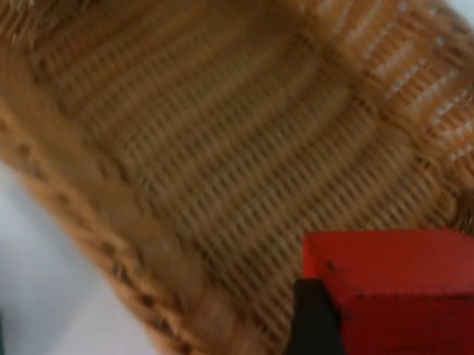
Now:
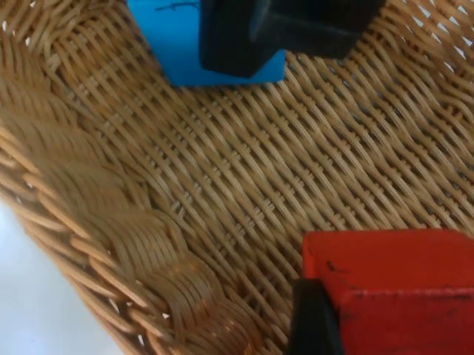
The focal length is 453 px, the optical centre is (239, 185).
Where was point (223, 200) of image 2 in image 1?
[181, 173]
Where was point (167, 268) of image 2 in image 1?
[137, 224]
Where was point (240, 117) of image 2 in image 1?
[195, 107]
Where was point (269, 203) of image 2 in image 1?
[218, 176]
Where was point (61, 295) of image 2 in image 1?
[48, 251]
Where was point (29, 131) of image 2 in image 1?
[25, 117]
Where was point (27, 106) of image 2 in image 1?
[19, 97]
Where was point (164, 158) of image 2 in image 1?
[132, 140]
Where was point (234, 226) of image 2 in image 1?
[190, 195]
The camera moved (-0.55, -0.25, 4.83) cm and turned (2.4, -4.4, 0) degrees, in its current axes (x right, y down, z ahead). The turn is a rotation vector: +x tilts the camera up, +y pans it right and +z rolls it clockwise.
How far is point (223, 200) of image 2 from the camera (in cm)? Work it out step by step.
Match in image 1: (181, 173)
Lens distortion: small
Without the rotation = (181, 173) rotated by (-2.4, 4.4, 0) degrees = (216, 192)
Shift in y = 192 − 200 = -8 px, too small to triangulate
Depth ≈ 19.0 cm
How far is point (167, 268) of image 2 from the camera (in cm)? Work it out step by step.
Match in image 1: (137, 224)
Lens distortion: small
Without the rotation = (137, 224) rotated by (-2.4, 4.4, 0) degrees = (173, 243)
Shift in y = 243 − 268 = -25 px
Pixels from centre = 243 − 185 = 58 px
Depth = (focal length × move down − pixels from centre × move ahead) / shift = (453 × (-0.25) − 58 × 4.83) / (-25) = (-113.25 − 280.14) / (-25) = -393.39 / (-25) = 15.7 cm
